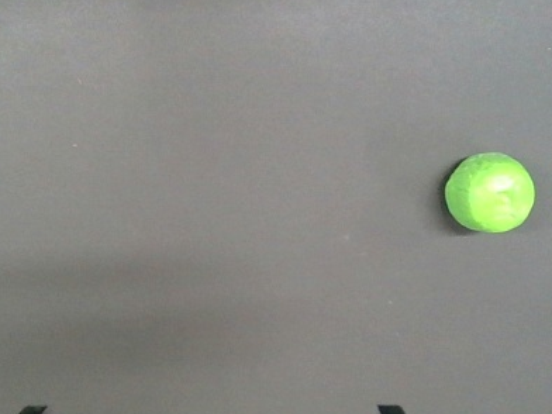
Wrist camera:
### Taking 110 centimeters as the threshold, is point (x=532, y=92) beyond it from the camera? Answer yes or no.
No.

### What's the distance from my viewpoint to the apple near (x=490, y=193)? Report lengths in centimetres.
About 48.7 centimeters.

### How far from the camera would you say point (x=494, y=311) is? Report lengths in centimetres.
About 58.5 centimeters.

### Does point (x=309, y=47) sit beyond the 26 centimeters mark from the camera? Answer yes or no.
Yes.

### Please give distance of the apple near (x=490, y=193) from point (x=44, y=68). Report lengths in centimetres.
About 43.2 centimeters.

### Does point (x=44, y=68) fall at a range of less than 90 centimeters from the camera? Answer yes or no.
Yes.

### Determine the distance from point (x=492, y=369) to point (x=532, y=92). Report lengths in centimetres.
About 29.2 centimeters.

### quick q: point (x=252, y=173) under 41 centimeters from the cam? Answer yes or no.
No.

